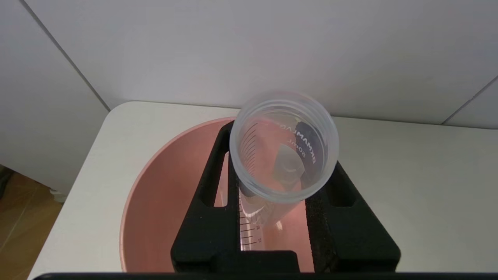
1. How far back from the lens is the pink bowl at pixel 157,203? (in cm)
19.0 cm
